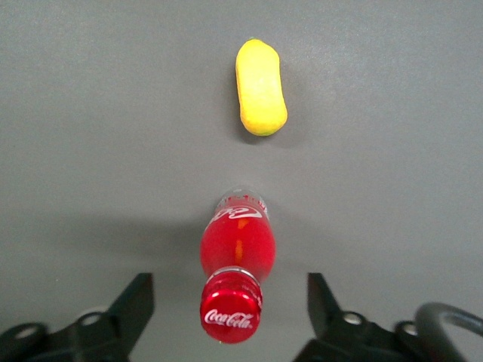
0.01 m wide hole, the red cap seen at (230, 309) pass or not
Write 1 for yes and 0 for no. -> 0
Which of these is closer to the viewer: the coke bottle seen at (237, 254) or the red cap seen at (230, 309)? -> The red cap
